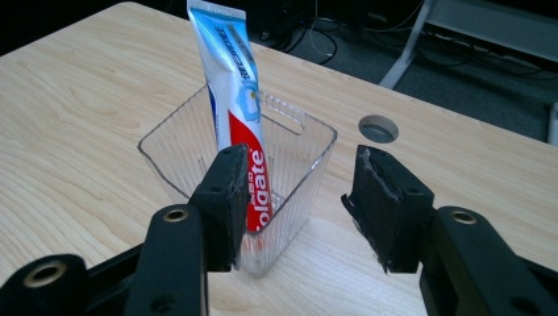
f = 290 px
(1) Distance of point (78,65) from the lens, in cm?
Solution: 42.7
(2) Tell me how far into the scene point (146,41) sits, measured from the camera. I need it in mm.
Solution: 471
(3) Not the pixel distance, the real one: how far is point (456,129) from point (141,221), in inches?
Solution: 15.0
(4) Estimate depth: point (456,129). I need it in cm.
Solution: 36.2
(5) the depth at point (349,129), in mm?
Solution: 356
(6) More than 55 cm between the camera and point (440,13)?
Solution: Yes.
